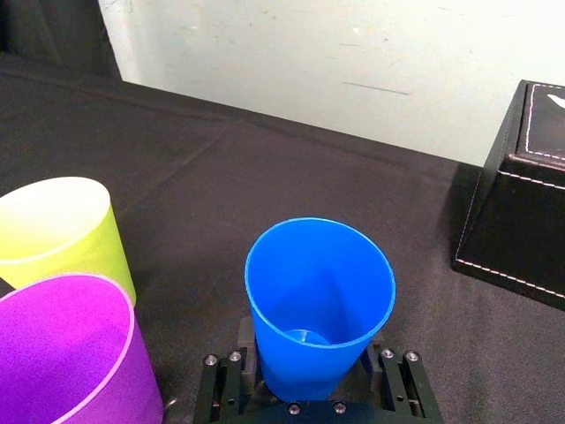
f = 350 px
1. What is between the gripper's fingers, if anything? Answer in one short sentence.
A blue cup is between the gripper's fingers.
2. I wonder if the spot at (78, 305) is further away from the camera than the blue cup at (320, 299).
No
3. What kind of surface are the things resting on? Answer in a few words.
A table covered in dark cloth.
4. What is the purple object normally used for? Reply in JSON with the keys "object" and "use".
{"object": "purple cup", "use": "holding drinks"}
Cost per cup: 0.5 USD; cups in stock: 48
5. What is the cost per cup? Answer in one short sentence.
The cost per cup is 0.5 USD.
